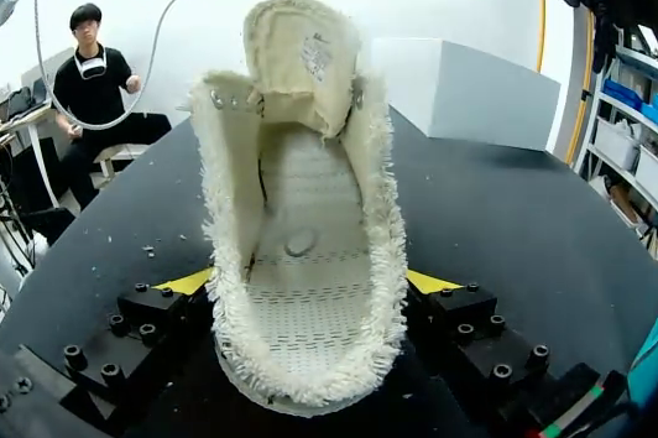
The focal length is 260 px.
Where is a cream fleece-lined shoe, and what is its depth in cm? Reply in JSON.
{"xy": [304, 228], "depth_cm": 15.8}
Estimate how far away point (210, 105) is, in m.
0.116
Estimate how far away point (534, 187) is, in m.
0.231
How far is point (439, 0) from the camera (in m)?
1.167
